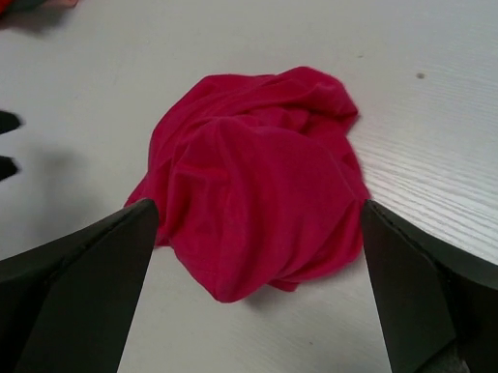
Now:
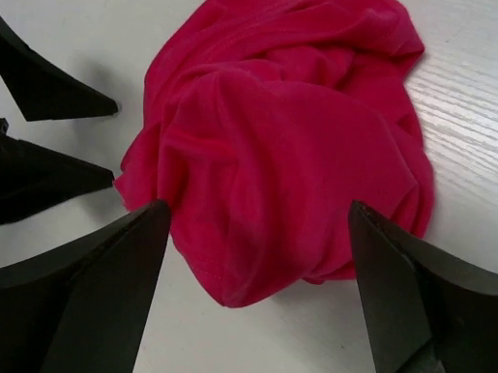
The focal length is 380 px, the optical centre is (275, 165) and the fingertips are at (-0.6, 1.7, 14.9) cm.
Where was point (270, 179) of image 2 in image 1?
[254, 193]
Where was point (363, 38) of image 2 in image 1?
[315, 102]
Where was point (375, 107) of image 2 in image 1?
[326, 149]
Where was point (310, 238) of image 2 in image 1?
[282, 239]
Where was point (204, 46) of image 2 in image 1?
[203, 108]
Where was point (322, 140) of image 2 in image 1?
[290, 165]
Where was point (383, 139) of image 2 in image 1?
[330, 165]
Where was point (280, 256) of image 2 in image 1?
[260, 254]
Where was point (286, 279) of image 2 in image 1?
[265, 274]
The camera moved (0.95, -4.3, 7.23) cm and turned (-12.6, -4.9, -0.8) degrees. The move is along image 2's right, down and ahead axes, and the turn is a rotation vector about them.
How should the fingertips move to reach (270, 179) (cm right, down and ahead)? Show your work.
In image 1: (254, 193)
Lens distortion: small
Without the rotation = (254, 193) rotated by (12.6, 4.9, 0.8) degrees = (287, 109)
Shift in y = 109 - 179 = -70 px
Pixels from centre = 109 - 165 = -56 px
Depth = (focal length * move down - pixels from centre * move ahead) / shift = (380 * (-4.3) - (-56) * 7.23) / (-70) = (-1634 - (-404.88)) / (-70) = -1229.12 / (-70) = 17.6 cm
Right of the camera = (x - centre x) * depth / focal length = (270 - 275) * 17.6 / 380 = -0.2 cm
Down from the camera = (y - centre y) * depth / focal length = (179 - 165) * 17.6 / 380 = 0.6 cm
From the fingertips = (right, down, depth) - fingertips = (-0.2, 0.6, 17.6) - (-0.6, 1.7, 14.9) = (0.4, -1.1, 2.7) cm
Between the fingers? no
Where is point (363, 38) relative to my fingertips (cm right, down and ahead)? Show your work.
In image 1: (315, 102)
Lens distortion: small
Without the rotation = (315, 102) rotated by (12.6, 4.9, 0.8) degrees = (354, 11)
Shift in y = 11 - 38 = -27 px
Pixels from centre = 11 - 165 = -154 px
Depth = (focal length * move down - pixels from centre * move ahead) / shift = (380 * (-4.3) - (-154) * 7.23) / (-27) = (-1634 - (-1113.42)) / (-27) = -520.58 / (-27) = 19.3 cm
Right of the camera = (x - centre x) * depth / focal length = (363 - 275) * 19.3 / 380 = 4.5 cm
Down from the camera = (y - centre y) * depth / focal length = (38 - 165) * 19.3 / 380 = -6.5 cm
From the fingertips = (right, down, depth) - fingertips = (4.5, -6.5, 19.3) - (-0.6, 1.7, 14.9) = (5.1, -8.2, 4.4) cm
Between the fingers? no
